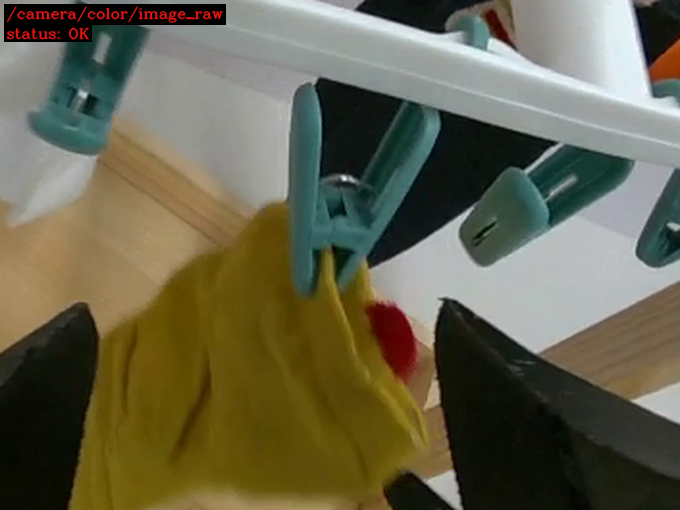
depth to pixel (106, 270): 0.55 m.
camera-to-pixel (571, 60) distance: 0.15 m.
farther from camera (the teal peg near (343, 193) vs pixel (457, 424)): The teal peg near (343, 193).
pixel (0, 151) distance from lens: 0.31 m.
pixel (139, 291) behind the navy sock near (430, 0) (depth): 0.21 m.
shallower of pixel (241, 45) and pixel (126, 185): Pixel (241, 45).
